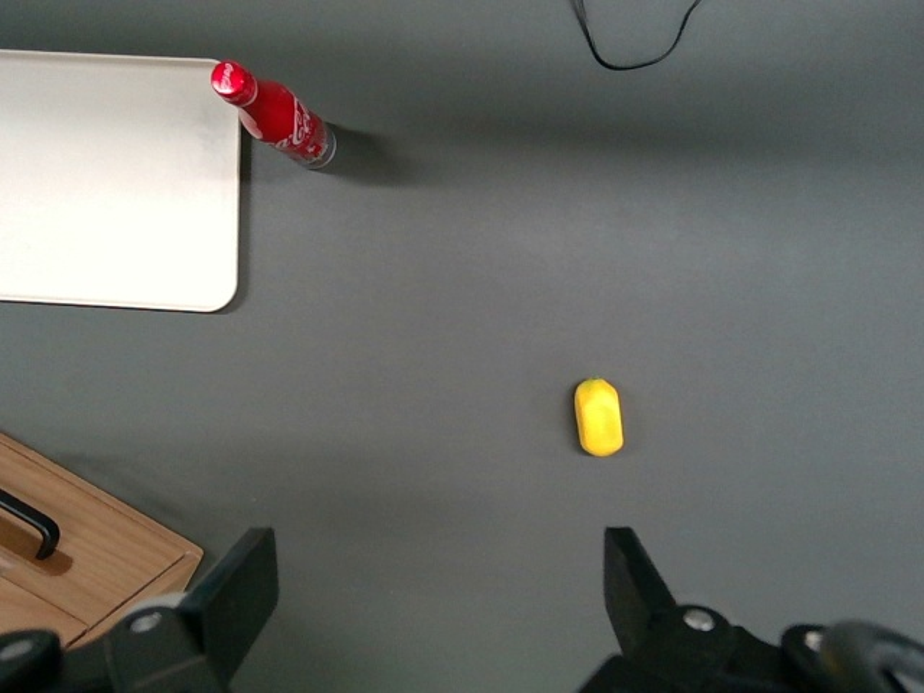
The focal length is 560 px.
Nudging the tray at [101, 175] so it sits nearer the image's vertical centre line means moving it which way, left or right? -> right
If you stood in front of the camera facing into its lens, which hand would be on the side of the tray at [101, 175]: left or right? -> right
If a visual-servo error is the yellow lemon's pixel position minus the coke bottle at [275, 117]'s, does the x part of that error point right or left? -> right
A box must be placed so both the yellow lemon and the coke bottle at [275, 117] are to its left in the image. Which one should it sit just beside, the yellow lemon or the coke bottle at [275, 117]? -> the yellow lemon
